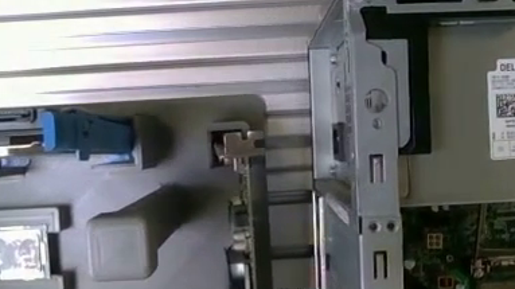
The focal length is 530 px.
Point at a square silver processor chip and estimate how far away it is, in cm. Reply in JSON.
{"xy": [20, 248], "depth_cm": 35.9}
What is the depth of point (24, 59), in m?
0.377
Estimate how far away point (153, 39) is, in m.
0.377
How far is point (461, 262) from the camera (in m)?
0.367
